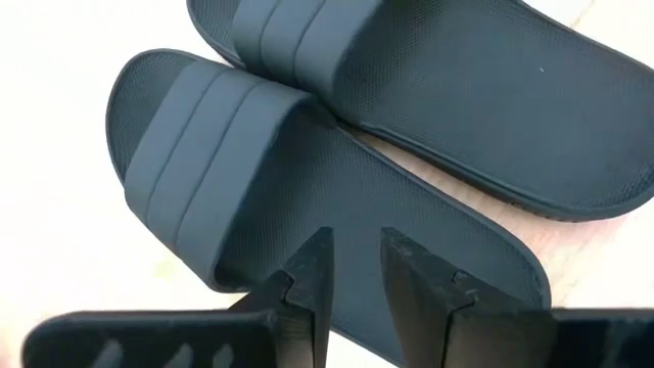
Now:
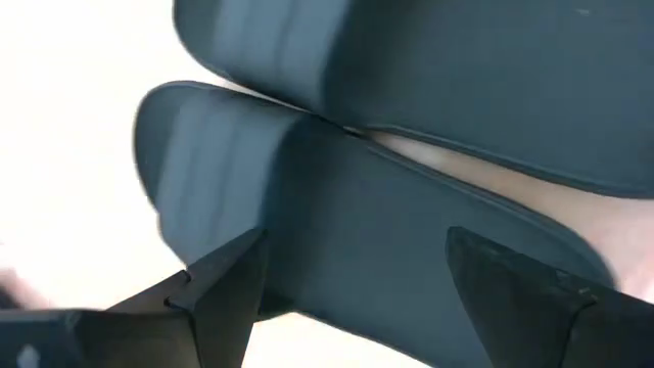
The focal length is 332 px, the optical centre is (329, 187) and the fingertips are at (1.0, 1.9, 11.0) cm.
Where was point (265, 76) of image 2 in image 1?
[280, 62]
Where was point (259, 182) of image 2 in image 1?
[257, 156]
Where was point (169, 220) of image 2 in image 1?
[142, 194]
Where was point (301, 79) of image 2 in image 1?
[317, 69]
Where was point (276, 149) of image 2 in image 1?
[281, 124]
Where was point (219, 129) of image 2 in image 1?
[222, 96]
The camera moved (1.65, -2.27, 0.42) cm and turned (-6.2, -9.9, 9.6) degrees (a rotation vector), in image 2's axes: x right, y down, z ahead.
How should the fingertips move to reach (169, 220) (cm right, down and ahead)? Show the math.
Match in image 1: (142, 194)
Lens distortion: small
Without the rotation = (142, 194) rotated by (6.2, 9.9, -9.6) degrees = (212, 183)
Shift in x = 212 − 169 = 43 px
Pixels from centre = 212 − 329 = -117 px
Depth = (focal length × move right − pixels from centre × move ahead) / shift = (332 × 1.65 − (-117) × 0.42) / 43 = (547.8 − (-49.14)) / 43 = 596.94 / 43 = 13.9 cm
Right of the camera = (x − centre x) × depth / focal length = (169 − 329) × 13.9 / 332 = -6.7 cm
Down from the camera = (y − centre y) × depth / focal length = (220 − 187) × 13.9 / 332 = 1.4 cm
From the fingertips = (right, down, depth) − fingertips = (-6.7, 1.4, 13.9) − (1.0, 1.9, 11.0) = (-7.7, -0.5, 2.9) cm
Between the fingers? no
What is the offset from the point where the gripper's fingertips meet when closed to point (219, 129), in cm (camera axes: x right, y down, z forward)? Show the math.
Match in image 1: (222, 96)
Lens distortion: small
Without the rotation = (222, 96) rotated by (6.2, 9.9, -9.6) degrees = (264, 76)
Shift in y = 76 − 129 = -53 px
Pixels from centre = 76 − 187 = -111 px
Depth = (focal length × move down − pixels from centre × move ahead) / shift = (332 × (-2.27) − (-111) × 0.42) / (-53) = (-753.64 − (-46.62)) / (-53) = -707.02 / (-53) = 13.3 cm
Right of the camera = (x − centre x) × depth / focal length = (219 − 329) × 13.3 / 332 = -4.4 cm
Down from the camera = (y − centre y) × depth / focal length = (129 − 187) × 13.3 / 332 = -2.3 cm
From the fingertips = (right, down, depth) − fingertips = (-4.4, -2.3, 13.3) − (1.0, 1.9, 11.0) = (-5.4, -4.2, 2.3) cm
Between the fingers? no
